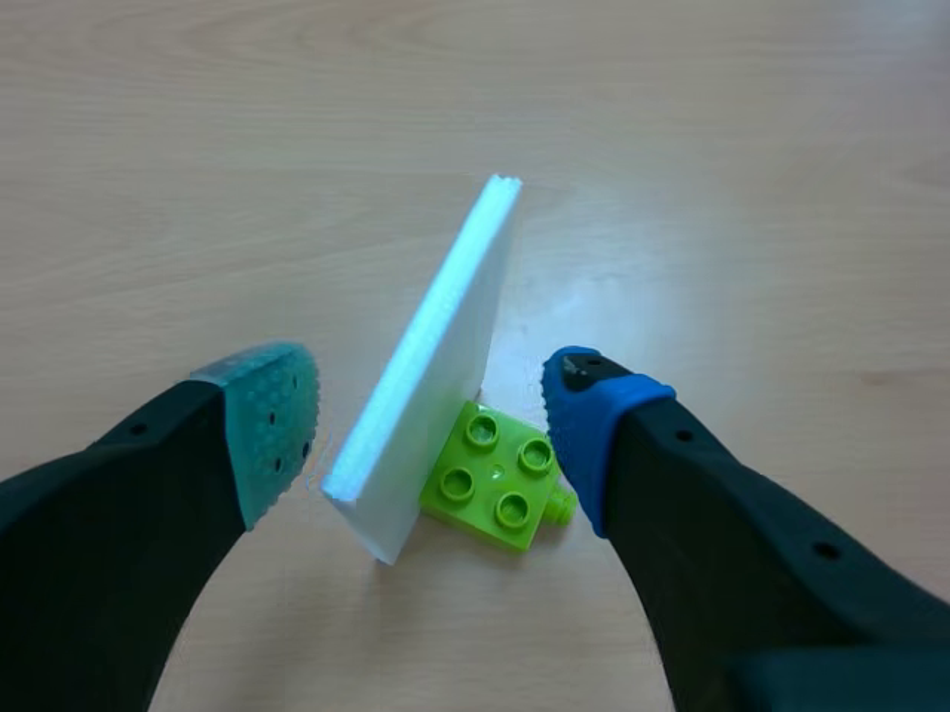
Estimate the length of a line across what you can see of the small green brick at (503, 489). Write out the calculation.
Real size ≈ 3.3 cm
Endpoints: (483, 536), (531, 424)
Size in the image = √((531 − 483)² + (536 − 424)²) = 122 px
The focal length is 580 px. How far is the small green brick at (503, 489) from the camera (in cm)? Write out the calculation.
Depth = focal length × real size ÷ size in the image = 580 × 3.3 ÷ 122 = 15.7 cm
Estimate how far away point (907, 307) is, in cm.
21.1
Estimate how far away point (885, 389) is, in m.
0.197
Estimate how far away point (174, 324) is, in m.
0.198
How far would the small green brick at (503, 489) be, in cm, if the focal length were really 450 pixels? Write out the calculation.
Depth = focal length × real size ÷ size in the image = 450 × 3.3 ÷ 122 = 12.2 cm
